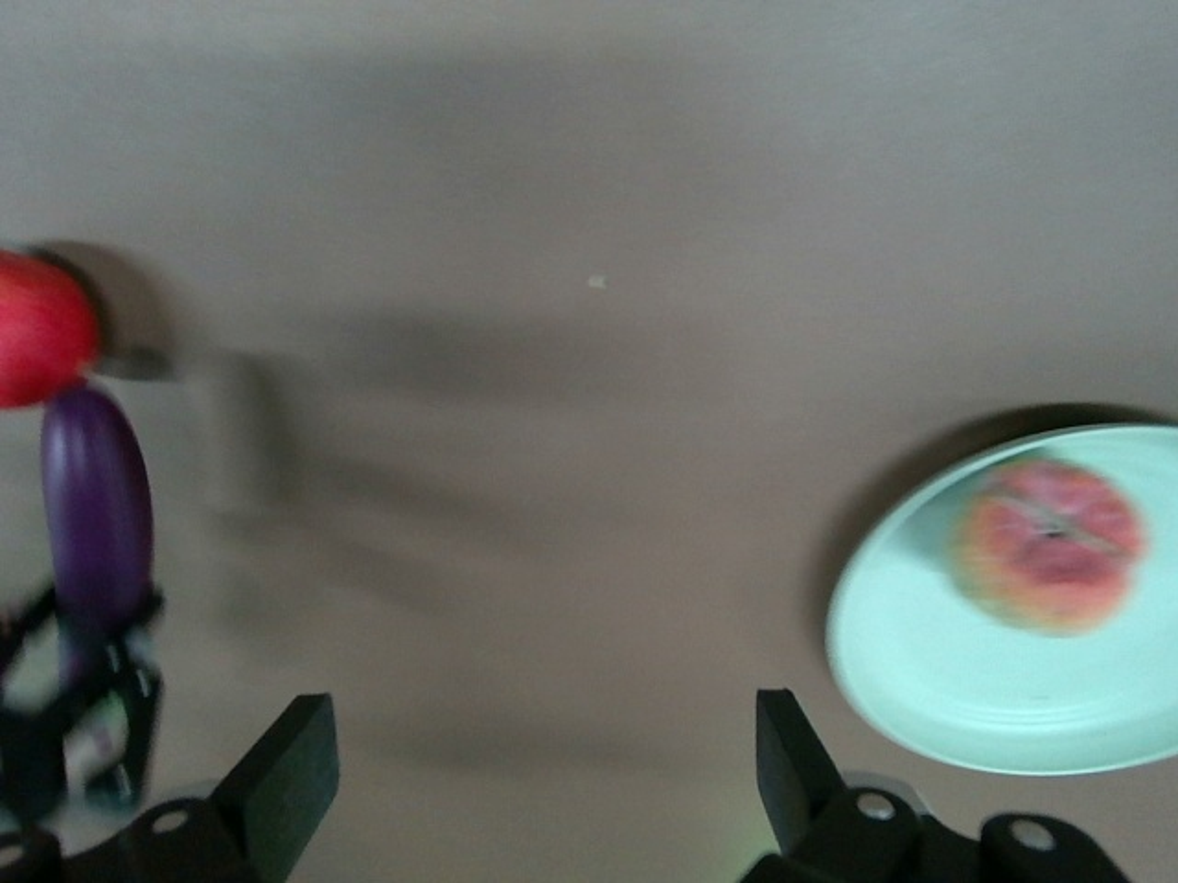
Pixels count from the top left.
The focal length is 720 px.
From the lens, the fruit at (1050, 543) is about 29 cm away.
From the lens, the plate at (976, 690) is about 40 cm away.
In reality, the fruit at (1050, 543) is 7 cm wide.
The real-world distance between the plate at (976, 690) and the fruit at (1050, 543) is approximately 15 cm.
